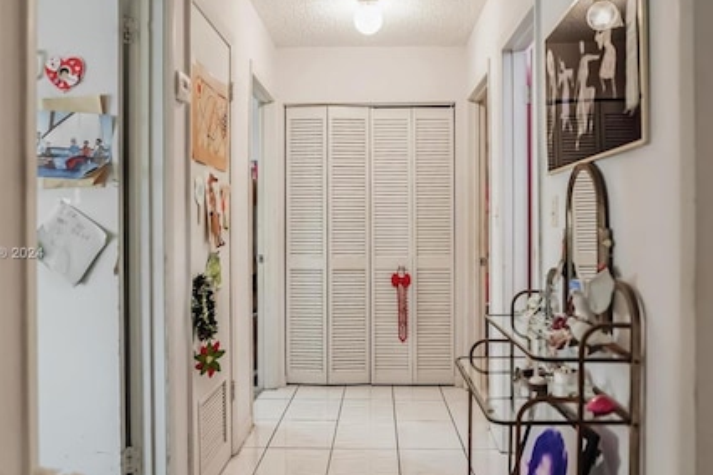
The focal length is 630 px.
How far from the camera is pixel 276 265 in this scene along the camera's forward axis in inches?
189

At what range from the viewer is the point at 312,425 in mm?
3871

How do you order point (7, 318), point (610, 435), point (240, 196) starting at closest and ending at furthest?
point (7, 318) → point (610, 435) → point (240, 196)

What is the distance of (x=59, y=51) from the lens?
226cm

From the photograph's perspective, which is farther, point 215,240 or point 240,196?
point 240,196

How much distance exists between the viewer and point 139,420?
7.50ft

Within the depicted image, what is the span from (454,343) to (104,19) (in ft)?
11.2

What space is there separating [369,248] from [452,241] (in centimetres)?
64

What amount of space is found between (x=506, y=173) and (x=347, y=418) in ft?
6.02

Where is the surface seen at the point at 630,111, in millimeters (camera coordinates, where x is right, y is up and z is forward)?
(697, 321, 1605)

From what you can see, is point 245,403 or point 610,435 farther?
point 245,403

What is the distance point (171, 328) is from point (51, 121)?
0.84 m

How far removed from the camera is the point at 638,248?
1.59m

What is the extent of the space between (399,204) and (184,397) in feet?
8.91

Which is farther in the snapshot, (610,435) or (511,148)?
(511,148)

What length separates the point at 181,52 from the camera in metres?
2.46

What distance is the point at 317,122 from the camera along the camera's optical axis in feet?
15.9

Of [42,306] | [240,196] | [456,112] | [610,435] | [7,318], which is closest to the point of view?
[7,318]

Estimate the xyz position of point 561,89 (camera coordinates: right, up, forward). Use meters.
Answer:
(0.70, 0.51, 2.17)

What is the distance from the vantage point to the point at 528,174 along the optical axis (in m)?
3.37

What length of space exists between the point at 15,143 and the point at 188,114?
49.0 inches

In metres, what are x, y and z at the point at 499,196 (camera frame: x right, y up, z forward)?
(0.80, 0.23, 3.50)

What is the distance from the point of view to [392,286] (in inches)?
191
